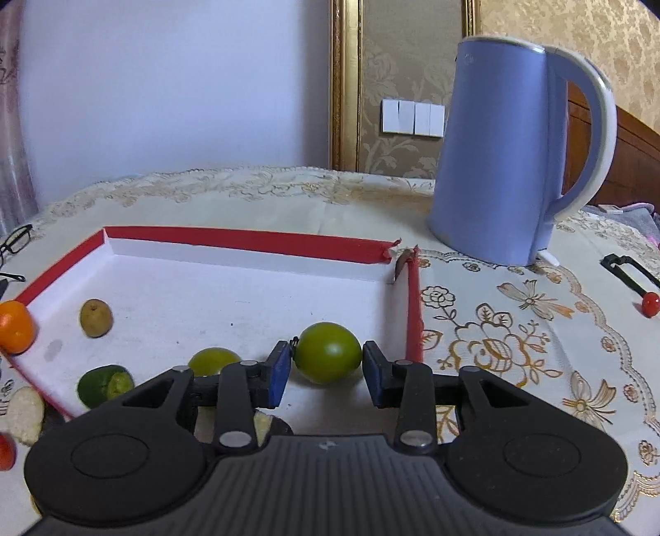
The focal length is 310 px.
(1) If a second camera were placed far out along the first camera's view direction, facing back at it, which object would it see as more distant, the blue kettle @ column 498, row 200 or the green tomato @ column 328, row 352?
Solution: the green tomato
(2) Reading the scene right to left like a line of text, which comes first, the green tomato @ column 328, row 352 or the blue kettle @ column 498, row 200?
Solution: the blue kettle
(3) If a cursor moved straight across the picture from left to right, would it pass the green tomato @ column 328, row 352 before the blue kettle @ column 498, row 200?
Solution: yes
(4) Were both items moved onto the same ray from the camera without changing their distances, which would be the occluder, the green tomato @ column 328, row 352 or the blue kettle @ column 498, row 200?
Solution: the green tomato
